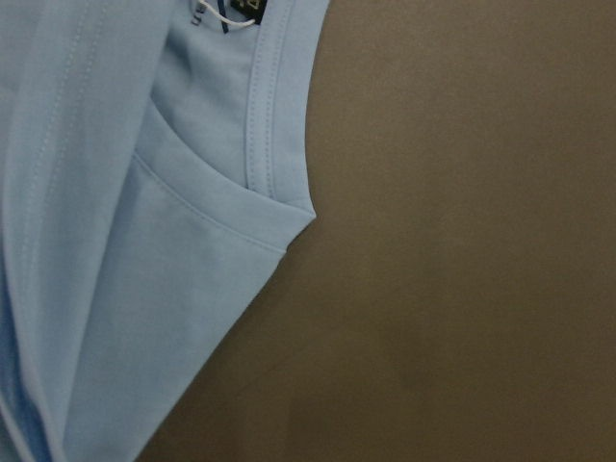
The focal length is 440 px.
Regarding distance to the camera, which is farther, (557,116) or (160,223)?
(557,116)

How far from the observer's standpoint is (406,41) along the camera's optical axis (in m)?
0.201

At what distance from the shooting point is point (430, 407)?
182 mm

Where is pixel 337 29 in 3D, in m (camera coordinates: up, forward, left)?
(0.088, 0.195, -0.012)

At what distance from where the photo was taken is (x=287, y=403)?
6.73 inches

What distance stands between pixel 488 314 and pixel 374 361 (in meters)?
0.055

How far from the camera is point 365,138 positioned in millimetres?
191

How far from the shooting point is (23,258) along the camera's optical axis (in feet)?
0.515

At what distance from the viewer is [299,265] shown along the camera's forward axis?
0.586ft

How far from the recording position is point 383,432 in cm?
17.7

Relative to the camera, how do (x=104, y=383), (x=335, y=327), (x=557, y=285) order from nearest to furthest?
(x=104, y=383) → (x=335, y=327) → (x=557, y=285)

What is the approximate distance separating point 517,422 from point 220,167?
0.537 feet

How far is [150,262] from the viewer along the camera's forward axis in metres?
0.166

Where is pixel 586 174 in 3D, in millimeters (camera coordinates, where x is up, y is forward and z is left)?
(26, 211, -132)

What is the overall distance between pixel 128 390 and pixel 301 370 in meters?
0.063

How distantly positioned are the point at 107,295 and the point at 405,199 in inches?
4.89

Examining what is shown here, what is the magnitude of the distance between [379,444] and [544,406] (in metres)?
0.076

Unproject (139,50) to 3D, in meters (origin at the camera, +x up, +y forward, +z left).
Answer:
(0.070, 0.174, 0.067)

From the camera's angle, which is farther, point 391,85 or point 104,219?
point 391,85

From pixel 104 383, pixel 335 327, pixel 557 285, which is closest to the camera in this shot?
pixel 104 383

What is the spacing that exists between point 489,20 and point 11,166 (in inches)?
8.43

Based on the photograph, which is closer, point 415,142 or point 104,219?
point 104,219

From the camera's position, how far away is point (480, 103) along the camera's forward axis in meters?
0.204
